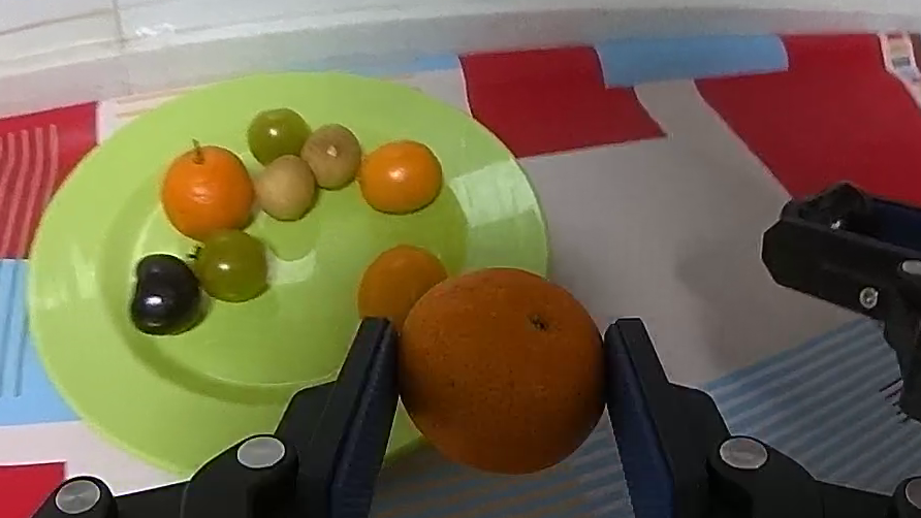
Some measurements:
For the green round fruit at [229, 266] to have a smaller x coordinate than the orange at [499, 350], which way must the x-axis increase across the image: right or left? Return JSON.
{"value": "right"}

Rotate the picture 90 degrees clockwise. Does the green round fruit at [229, 266] end up below or above the orange at [499, 350]? Return JSON.
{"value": "above"}

Which wording, farther from or closer to, turns 'the orange at [499, 350] is ___ the lens than the green round fruit at [229, 266]' into a correct statement? Return JSON.
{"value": "closer to"}

